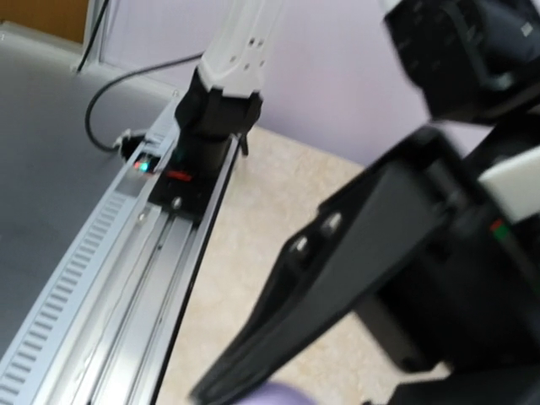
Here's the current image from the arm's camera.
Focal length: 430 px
Does the gap between the lens and the spot at pixel 461,262 exceed 9 centimeters? Return a boolean.
True

Does the gap between the lens and the spot at pixel 248,137 exceed 200 centimeters? Return a boolean.
False

Does the gap between the lens and the spot at pixel 154,289 exceed 80 centimeters? Return a boolean.
False

Does the gap between the lens and the spot at pixel 245,68 exceed 80 centimeters? Return a boolean.
False

Does the gap between the lens and the spot at pixel 487,339 exceed 8.6 centimeters? Return a boolean.
True

Does the gap between the lens and the spot at pixel 150,270 exceed 20 centimeters? Return a boolean.
True

Along the viewing direction, how far away is the spot at pixel 296,229? Answer in a sentence.
In camera coordinates, the spot at pixel 296,229 has a depth of 56.0 centimeters.

